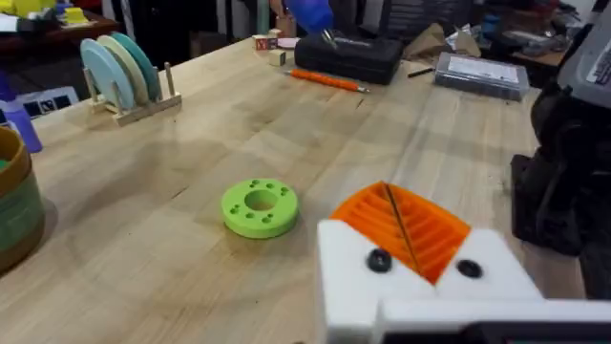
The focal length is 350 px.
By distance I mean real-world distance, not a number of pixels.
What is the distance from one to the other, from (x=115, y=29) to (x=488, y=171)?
60.64 inches

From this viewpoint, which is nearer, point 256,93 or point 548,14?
point 256,93

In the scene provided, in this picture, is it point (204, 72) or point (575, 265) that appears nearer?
point (575, 265)

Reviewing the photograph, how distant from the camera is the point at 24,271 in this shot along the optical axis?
1.074 ft

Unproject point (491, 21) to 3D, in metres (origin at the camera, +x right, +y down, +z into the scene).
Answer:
(0.741, -0.606, 1.368)

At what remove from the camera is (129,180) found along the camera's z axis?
44.8 centimetres

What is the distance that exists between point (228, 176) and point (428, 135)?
1.159 feet

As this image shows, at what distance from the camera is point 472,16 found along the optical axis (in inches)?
55.58

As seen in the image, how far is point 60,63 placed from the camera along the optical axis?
183.4cm

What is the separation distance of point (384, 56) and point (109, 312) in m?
0.696

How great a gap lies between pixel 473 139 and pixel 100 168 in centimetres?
58.5

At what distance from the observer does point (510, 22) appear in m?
1.393

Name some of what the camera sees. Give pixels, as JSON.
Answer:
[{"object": "white holders", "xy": [420, 288]}]

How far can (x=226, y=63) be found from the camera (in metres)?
0.829

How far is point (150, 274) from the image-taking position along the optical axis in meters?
0.334

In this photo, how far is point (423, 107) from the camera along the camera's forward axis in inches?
27.54

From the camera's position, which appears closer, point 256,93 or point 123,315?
point 123,315

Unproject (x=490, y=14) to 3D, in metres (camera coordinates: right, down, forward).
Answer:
(0.749, -0.642, 1.390)
